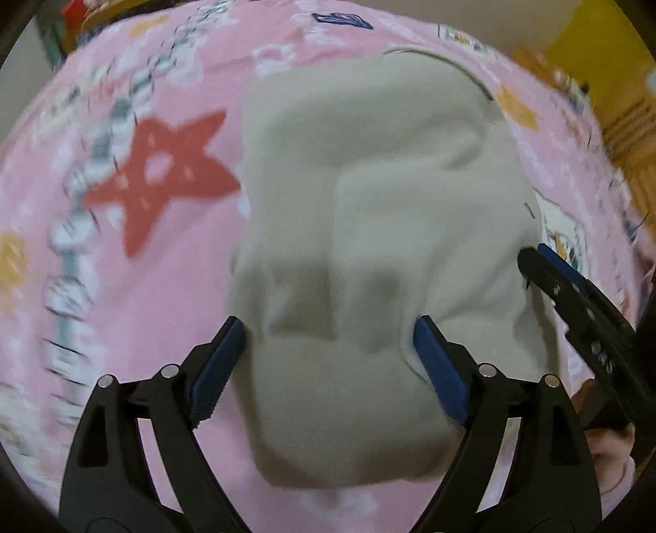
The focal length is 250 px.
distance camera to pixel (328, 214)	14.0 centimeters.
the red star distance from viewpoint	17.9 centimeters.
